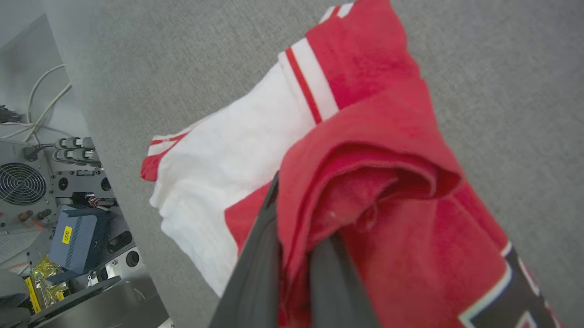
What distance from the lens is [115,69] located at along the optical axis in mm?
179

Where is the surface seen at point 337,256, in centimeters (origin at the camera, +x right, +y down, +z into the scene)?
(1.3, 2.7, 6.3)

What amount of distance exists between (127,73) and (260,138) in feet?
0.468

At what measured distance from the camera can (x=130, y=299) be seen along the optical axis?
0.984ft

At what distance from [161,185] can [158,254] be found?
0.059 metres

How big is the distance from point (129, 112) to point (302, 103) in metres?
0.147

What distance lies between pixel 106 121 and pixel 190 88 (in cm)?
8.3

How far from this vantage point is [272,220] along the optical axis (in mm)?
75

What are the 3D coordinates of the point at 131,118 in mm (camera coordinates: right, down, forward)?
(-122, -33, 170)

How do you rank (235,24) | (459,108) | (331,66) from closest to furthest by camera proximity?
1. (331,66)
2. (459,108)
3. (235,24)

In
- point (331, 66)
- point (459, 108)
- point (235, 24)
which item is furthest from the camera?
point (235, 24)

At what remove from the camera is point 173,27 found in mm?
167

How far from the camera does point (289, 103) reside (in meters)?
0.108

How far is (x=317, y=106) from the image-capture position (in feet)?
0.341

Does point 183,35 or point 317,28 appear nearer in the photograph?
point 317,28

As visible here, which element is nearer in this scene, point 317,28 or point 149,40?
point 317,28

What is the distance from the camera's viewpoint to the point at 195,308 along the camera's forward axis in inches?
5.91

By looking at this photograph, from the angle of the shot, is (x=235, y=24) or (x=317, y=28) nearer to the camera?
(x=317, y=28)

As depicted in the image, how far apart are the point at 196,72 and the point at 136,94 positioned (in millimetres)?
56

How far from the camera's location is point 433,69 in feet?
0.417

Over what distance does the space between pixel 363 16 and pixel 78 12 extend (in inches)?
10.24

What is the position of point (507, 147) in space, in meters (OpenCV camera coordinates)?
(0.117, -0.007, 0.115)

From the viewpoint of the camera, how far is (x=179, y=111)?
15.9cm
